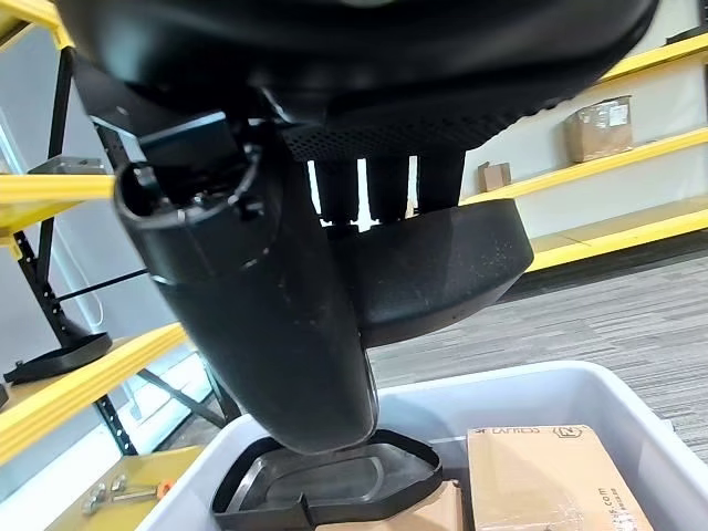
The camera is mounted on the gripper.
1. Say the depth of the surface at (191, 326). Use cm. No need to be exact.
Around 6cm.
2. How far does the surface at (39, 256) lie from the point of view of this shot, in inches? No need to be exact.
Around 35in.
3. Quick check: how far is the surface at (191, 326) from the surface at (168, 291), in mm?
Around 9mm.
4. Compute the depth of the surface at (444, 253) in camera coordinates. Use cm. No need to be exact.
Around 8cm.
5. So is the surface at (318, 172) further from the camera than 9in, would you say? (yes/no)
No.
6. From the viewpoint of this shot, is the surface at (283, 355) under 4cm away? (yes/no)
No.
